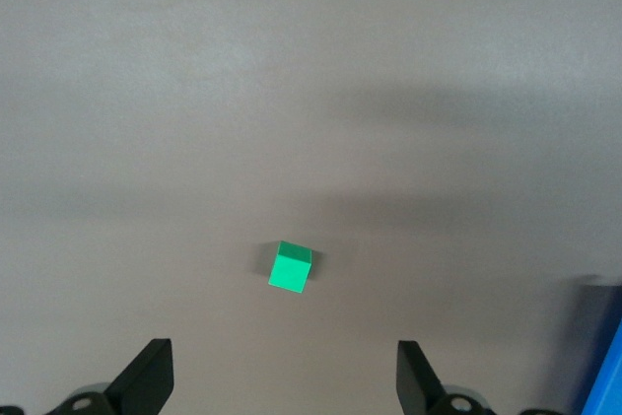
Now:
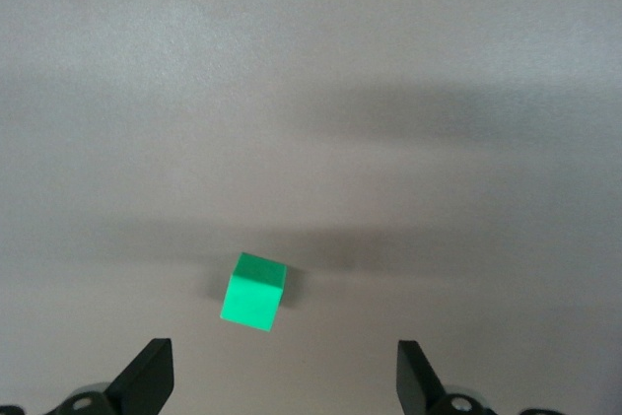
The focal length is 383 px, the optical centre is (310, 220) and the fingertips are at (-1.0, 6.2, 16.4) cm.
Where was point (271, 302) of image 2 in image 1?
[302, 272]
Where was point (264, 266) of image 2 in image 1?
[297, 249]
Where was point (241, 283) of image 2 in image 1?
[284, 260]
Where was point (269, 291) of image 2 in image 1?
[301, 264]
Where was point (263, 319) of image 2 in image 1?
[296, 284]
